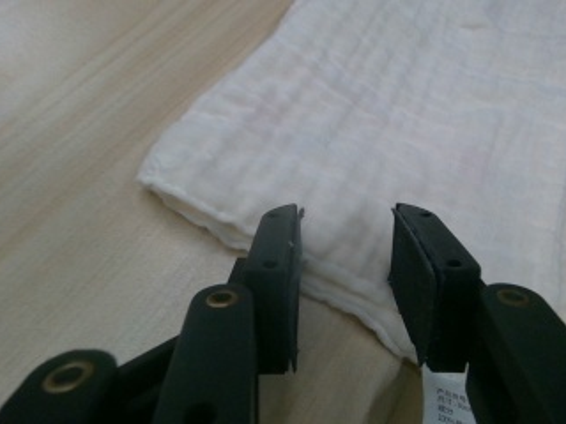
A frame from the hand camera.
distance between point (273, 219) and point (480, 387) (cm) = 5.5
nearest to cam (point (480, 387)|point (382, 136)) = point (480, 387)
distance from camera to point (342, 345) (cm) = 11.2
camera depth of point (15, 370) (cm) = 10.1
